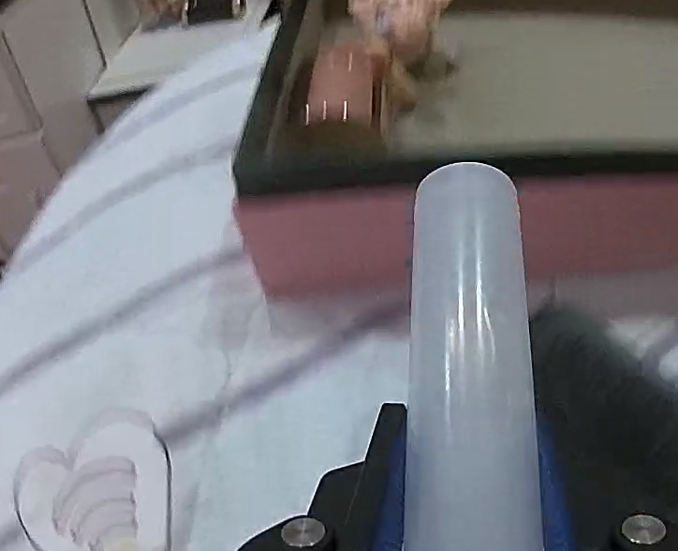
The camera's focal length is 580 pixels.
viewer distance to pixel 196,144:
283 mm
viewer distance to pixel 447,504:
94 mm
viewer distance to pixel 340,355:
194 mm
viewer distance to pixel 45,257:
249 mm
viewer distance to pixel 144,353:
204 mm
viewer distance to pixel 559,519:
80 mm
